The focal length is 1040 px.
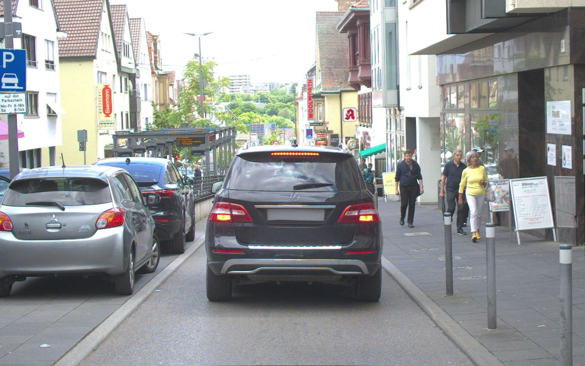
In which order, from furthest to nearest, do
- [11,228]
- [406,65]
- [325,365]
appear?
1. [406,65]
2. [11,228]
3. [325,365]

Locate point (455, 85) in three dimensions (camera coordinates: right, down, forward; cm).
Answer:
(440, -248, 2786)

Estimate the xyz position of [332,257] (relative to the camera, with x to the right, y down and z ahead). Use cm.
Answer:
(42, 78, 1052)

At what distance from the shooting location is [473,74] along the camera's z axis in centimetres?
2513

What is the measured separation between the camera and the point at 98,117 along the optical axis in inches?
2642

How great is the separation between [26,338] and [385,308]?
13.0 ft

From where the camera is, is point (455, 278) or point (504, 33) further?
point (504, 33)

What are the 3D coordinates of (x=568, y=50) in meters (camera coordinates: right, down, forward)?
(4.41, -2.03, 16.56)

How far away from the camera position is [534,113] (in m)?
19.8

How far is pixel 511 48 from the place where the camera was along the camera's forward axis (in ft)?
68.4

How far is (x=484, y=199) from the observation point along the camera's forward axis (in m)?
18.7

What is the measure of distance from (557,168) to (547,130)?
0.76 metres

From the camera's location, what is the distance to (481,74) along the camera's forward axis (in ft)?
79.3

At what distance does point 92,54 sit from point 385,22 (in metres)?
30.6

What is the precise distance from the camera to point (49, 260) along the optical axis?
11.4m

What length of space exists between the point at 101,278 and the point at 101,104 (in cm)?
5639

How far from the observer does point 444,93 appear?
32216mm

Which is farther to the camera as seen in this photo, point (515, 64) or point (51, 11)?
point (51, 11)

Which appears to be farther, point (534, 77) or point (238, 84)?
point (238, 84)

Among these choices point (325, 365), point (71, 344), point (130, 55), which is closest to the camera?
point (325, 365)

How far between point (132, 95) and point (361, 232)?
70611mm

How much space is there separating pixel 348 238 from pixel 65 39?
46.9 meters

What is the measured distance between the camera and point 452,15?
22844 millimetres
